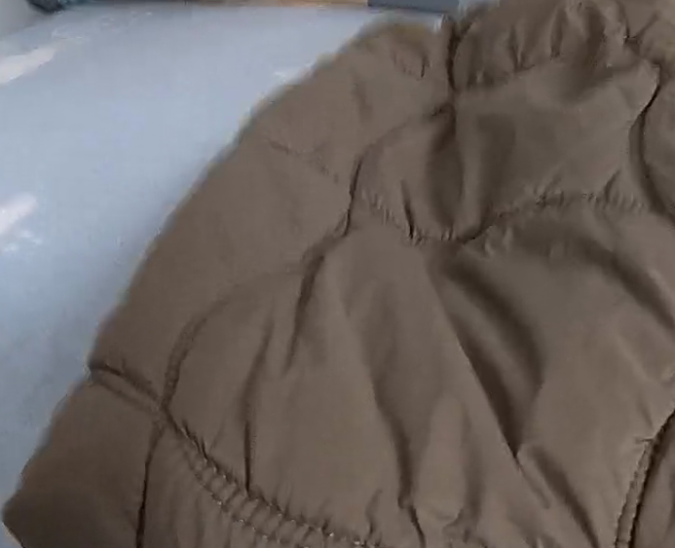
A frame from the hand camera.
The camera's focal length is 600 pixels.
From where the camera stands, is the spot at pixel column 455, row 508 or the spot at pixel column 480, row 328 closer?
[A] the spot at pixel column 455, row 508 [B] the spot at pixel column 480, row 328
A
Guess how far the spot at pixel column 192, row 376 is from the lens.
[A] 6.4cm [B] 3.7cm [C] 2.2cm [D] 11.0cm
D
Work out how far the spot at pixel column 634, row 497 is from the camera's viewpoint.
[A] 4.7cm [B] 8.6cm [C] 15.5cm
B
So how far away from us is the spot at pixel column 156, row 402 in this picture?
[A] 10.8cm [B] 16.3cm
A
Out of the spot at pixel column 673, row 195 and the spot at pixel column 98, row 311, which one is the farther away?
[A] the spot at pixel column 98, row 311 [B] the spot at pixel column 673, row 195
A
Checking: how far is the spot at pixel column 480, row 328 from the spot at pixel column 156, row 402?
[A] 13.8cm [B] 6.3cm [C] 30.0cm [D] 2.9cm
B
